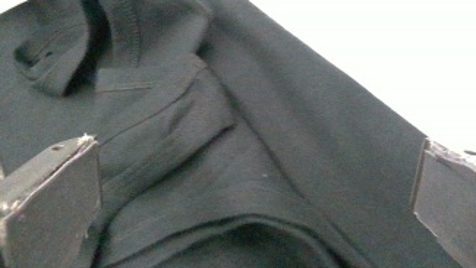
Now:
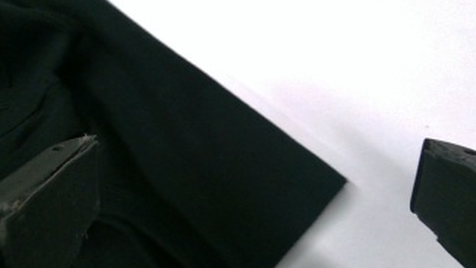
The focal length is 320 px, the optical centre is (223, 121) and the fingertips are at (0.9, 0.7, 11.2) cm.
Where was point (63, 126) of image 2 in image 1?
[216, 116]
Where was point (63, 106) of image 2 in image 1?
[215, 94]
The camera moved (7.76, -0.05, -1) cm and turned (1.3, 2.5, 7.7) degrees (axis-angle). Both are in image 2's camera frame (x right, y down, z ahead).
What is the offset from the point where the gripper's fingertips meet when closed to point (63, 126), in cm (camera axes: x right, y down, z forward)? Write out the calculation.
Match in image 1: (216, 116)
Lens distortion: small
Corrected for the turn = (216, 116) rotated by (-1.3, -2.5, -7.7) degrees = (202, 125)
Disparity in x = 202 − 63 = 139 px
Pixels from centre = 202 − 223 = -21 px
Depth = (focal length × move right − pixels from centre × move ahead) / disparity = (320 × 7.76 − (-21) × (-1)) / 139 = (2483.2 − 21) / 139 = 2462.2 / 139 = 17.7 cm
Right of the camera = (x − centre x) × depth / focal length = (63 − 223) × 17.7 / 320 = -8.8 cm
Down from the camera = (y − centre y) × depth / focal length = (126 − 121) × 17.7 / 320 = 0.3 cm
From the fingertips = (right, down, depth) − fingertips = (-8.8, 0.3, 17.7) − (0.9, 0.7, 11.2) = (-9.7, -0.4, 6.5) cm
Would closing now pinch that exact spot? no
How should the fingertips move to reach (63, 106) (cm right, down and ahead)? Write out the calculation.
Match in image 1: (215, 94)
Lens distortion: small
Corrected for the turn = (215, 94) rotated by (-1.3, -2.5, -7.7) degrees = (198, 103)
Disparity in x = 198 − 63 = 135 px
Pixels from centre = 198 − 223 = -25 px
Depth = (focal length × move right − pixels from centre × move ahead) / disparity = (320 × 7.76 − (-25) × (-1)) / 135 = (2483.2 − 25) / 135 = 2458.2 / 135 = 18.2 cm
Right of the camera = (x − centre x) × depth / focal length = (63 − 223) × 18.2 / 320 = -9.1 cm
Down from the camera = (y − centre y) × depth / focal length = (106 − 121) × 18.2 / 320 = -0.9 cm
From the fingertips = (right, down, depth) − fingertips = (-9.1, -0.9, 18.2) − (0.9, 0.7, 11.2) = (-10.0, -1.6, 7.0) cm
Would closing now pinch that exact spot? no
